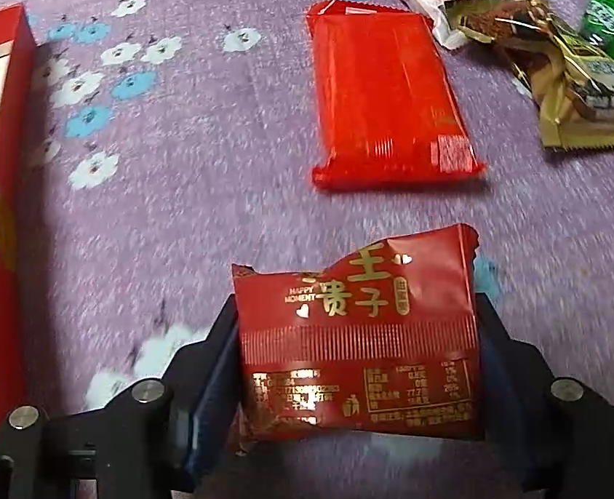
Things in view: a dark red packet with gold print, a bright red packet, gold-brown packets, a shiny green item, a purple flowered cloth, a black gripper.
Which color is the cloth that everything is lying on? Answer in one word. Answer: Purple
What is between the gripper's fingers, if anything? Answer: A dark red packet with gold printing is between the gripper's fingers.
Say the depth of the point at (65, 159). Answer: It's 16.6 cm away.
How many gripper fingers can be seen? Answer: Two gripper fingers can be seen.
